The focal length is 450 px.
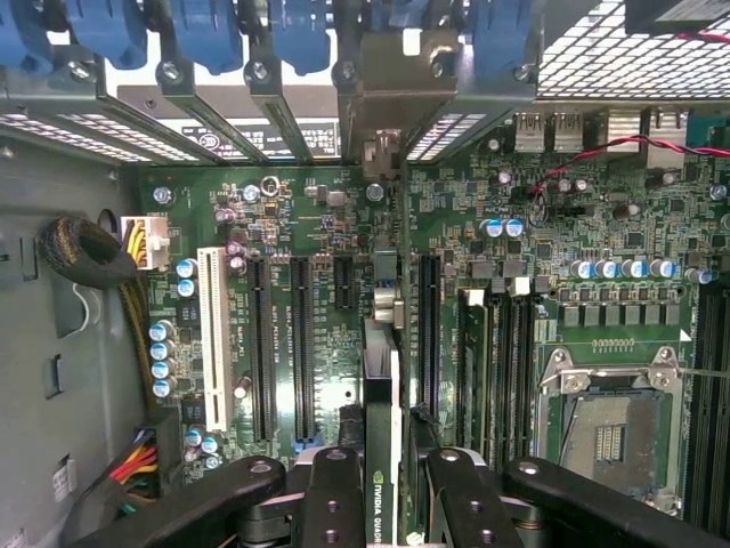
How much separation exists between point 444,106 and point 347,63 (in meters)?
0.027

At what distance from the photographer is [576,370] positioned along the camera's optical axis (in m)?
0.225

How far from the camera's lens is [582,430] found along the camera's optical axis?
9.04 inches

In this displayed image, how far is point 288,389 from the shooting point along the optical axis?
0.727 ft

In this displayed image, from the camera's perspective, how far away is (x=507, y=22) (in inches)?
3.57

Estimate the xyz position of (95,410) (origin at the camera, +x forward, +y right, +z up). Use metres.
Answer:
(0.183, -0.111, -0.054)

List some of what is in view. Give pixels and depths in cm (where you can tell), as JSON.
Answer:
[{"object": "CPU socket", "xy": [611, 422], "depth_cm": 23.0}, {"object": "gpu", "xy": [387, 458]}, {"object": "motherboard", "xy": [319, 227], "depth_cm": 21.5}]

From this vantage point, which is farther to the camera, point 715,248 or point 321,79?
point 715,248

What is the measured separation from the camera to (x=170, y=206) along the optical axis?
0.692 feet

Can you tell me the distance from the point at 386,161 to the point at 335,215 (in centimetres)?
3.9

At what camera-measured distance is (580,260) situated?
22.1 centimetres

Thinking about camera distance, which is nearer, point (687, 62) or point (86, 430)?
point (687, 62)

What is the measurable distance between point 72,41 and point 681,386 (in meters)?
0.285

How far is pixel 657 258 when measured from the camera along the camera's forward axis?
0.731ft

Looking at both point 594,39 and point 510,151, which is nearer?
point 594,39

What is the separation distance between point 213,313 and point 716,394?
0.257m

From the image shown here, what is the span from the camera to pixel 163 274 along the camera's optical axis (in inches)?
8.41

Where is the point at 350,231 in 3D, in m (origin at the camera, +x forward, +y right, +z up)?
(0.216, -0.006, 0.023)
